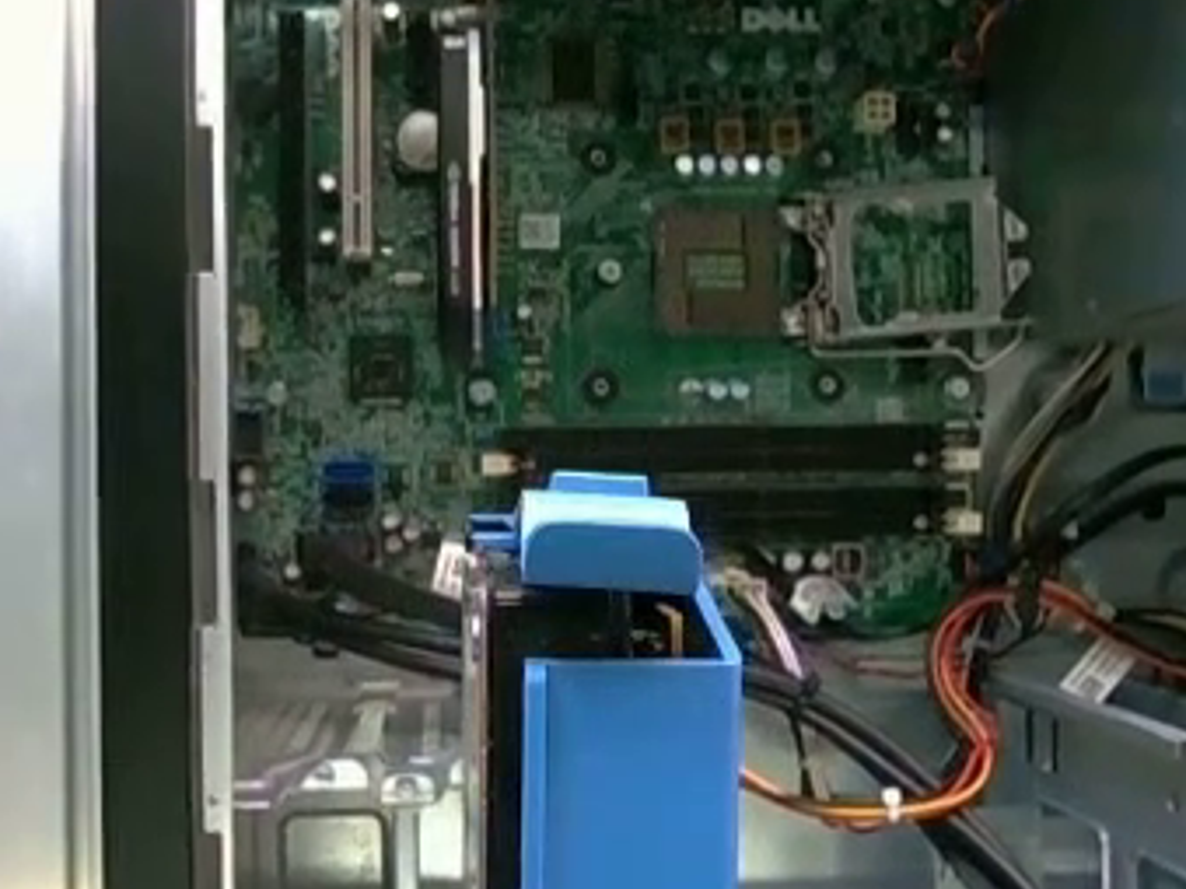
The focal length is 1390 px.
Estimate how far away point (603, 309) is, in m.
0.451
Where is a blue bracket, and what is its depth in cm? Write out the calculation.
Position in the image: (627, 736)
Edge pixels: (524, 719), (739, 693)
Span in pixels = sqrt((739 - 524)^2 + (719 - 693)^2) = 217 px
Physical span ≈ 2.0 cm
Distance from the camera = focal length * physical span / span in pixels = 1390 * 2.0 / 217 = 12.8 cm
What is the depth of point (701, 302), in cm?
45.1
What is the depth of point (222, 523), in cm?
29.9
